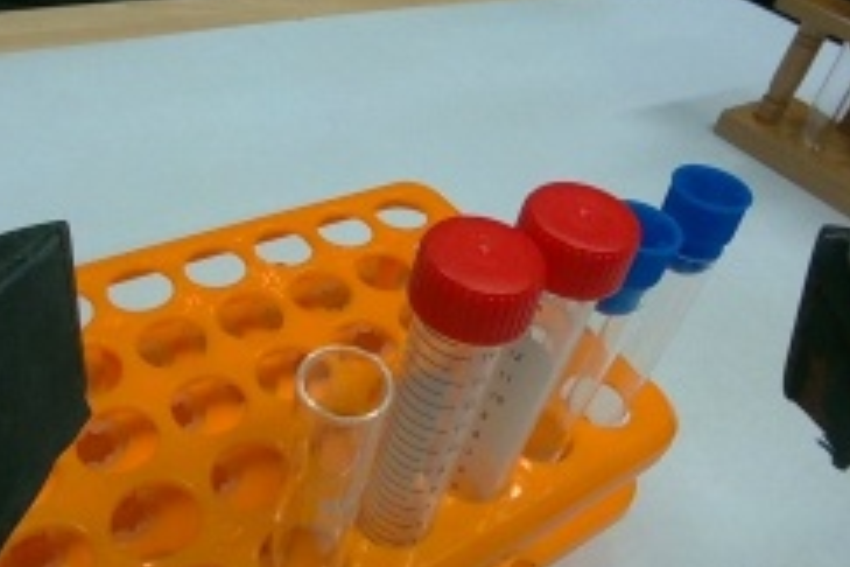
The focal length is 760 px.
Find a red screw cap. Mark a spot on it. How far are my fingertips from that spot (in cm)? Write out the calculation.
Where the fingertips would meet: at (428, 279), depth: about 11.4 cm
Red screw cap: at (480, 260), depth: about 12.0 cm
Forward = object depth - fingertip depth = 12.0 - 11.4 = 0.6 cm
Right of the fingertips: about 0.9 cm
Down from the fingertips: about -0.2 cm
Straight-line distance = sqrt(forward^2 + right^2 + down^2) = sqrt(0.6^2 + 0.9^2 + (-0.2)^2) = 1.1 cm
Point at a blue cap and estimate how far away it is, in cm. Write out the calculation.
Location: (704, 201)
Edge pixels: (689, 256), (718, 170)
Span in the image = sqrt((718 - 689)^2 + (256 - 170)^2) = 91 px
Actual span: about 1.9 cm
Distance from the camera = focal length * actual span / span in the image = 760 * 1.9 / 91 = 15.9 cm
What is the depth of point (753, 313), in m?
0.32
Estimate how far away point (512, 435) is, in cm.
15.8
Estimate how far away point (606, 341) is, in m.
0.16
